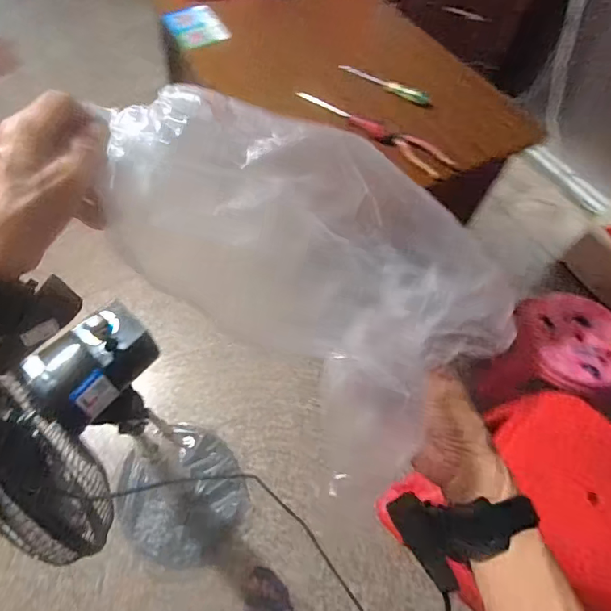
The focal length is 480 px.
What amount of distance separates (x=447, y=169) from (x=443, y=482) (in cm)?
66.4

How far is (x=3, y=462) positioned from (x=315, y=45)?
109.5 cm

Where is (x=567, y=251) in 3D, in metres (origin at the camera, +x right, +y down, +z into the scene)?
(0.862, -0.202, 1.783)

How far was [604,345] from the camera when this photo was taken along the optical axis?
1.352 meters

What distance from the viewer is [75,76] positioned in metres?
1.712

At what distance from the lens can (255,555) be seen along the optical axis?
129.0 centimetres

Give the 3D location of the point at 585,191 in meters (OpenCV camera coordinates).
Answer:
(0.896, -0.390, 1.708)

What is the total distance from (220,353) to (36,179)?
4.093ft

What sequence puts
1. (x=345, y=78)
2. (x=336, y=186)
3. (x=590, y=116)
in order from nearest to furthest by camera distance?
1. (x=336, y=186)
2. (x=345, y=78)
3. (x=590, y=116)

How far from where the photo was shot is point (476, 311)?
0.510 meters

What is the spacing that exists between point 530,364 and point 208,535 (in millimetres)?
921

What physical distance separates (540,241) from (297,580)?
1372 mm

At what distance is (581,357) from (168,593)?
1.161m

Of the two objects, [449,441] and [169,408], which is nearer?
[449,441]

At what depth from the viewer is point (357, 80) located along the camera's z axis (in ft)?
3.536

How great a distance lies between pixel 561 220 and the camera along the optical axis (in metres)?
1.791

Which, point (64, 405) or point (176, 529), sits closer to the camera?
point (64, 405)

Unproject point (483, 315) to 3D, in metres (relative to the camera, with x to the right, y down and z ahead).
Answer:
(0.167, 0.005, 0.507)

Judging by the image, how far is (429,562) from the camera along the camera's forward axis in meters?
0.447

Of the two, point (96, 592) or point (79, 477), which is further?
point (96, 592)

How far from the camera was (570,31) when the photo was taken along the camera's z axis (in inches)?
59.70

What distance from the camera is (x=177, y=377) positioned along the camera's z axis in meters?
1.426

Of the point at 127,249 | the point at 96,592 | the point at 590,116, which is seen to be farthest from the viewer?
the point at 590,116
